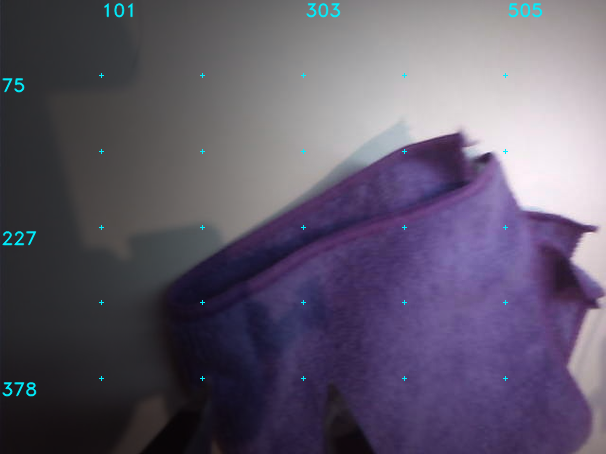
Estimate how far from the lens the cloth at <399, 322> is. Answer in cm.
16.6 cm
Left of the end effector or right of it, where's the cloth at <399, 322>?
Right
